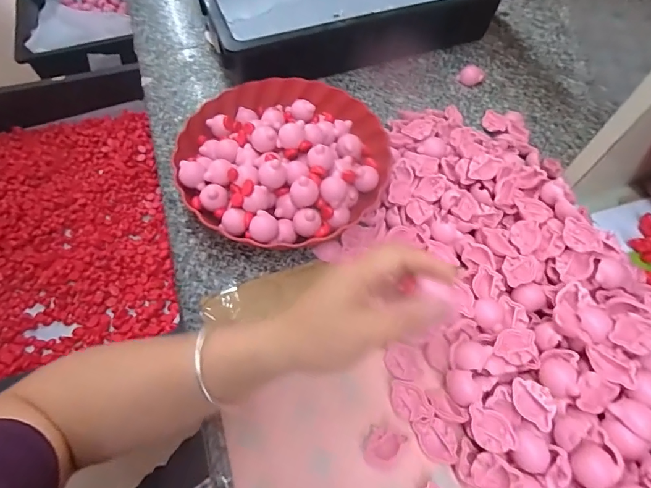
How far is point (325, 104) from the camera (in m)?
0.433
